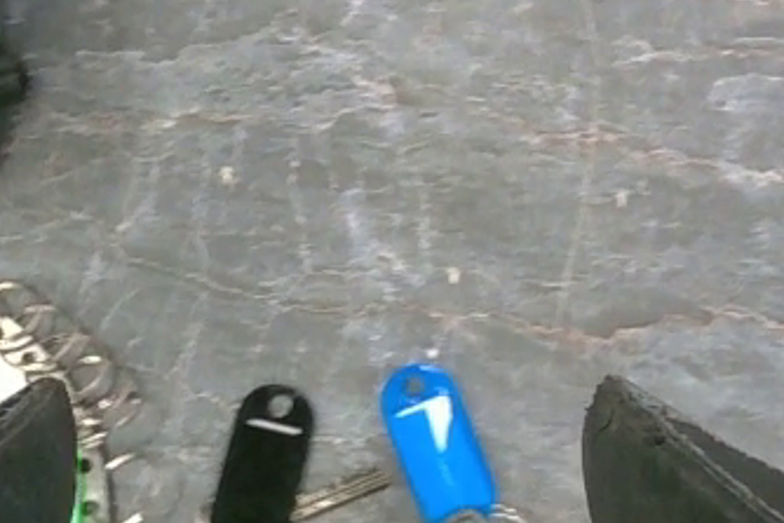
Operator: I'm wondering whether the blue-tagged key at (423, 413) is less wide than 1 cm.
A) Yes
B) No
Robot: B) No
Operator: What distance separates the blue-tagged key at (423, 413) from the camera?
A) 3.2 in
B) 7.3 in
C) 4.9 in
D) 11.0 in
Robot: D) 11.0 in
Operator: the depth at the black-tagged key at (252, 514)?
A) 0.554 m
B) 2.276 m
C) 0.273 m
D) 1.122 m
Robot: C) 0.273 m
